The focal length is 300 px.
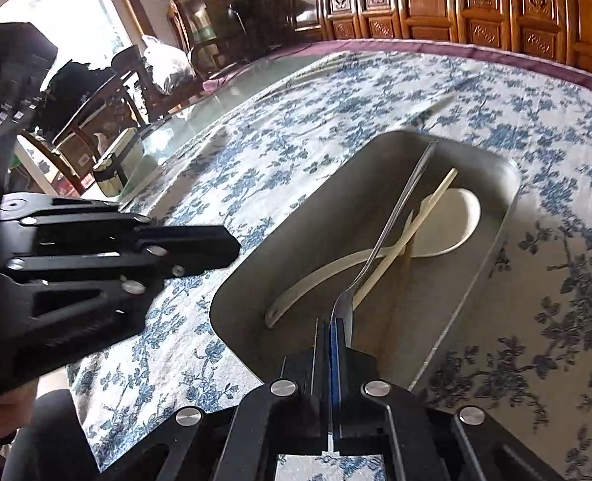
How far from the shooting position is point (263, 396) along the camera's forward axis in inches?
2.91

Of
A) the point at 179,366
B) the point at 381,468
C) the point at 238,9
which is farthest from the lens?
the point at 238,9

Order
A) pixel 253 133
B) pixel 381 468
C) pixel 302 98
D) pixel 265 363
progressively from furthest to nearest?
pixel 302 98
pixel 253 133
pixel 265 363
pixel 381 468

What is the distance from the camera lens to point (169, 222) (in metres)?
0.357

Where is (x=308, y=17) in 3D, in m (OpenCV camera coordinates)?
(0.033, -1.234, 1.337)

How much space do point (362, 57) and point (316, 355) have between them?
2.153ft

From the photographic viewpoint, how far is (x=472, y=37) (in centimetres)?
82.5

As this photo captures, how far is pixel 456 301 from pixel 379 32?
4.589ft

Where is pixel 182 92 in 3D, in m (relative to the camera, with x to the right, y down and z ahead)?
(-0.685, -0.868, 1.540)

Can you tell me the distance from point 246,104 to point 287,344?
50.6 centimetres

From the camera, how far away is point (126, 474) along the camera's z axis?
0.044 meters

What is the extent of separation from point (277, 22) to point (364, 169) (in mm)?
1818

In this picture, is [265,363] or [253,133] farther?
[253,133]

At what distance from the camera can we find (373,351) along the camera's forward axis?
0.173m

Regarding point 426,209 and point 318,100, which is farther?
point 318,100

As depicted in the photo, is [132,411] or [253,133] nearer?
[132,411]

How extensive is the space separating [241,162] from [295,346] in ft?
0.904

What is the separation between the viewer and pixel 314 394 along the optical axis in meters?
0.079

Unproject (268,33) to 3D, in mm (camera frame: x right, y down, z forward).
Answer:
(-205, -1289, 1558)

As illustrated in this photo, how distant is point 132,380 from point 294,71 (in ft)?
2.202

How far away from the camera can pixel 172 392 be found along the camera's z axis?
198mm

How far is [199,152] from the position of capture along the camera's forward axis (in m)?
0.447

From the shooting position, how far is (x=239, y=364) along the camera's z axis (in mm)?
199
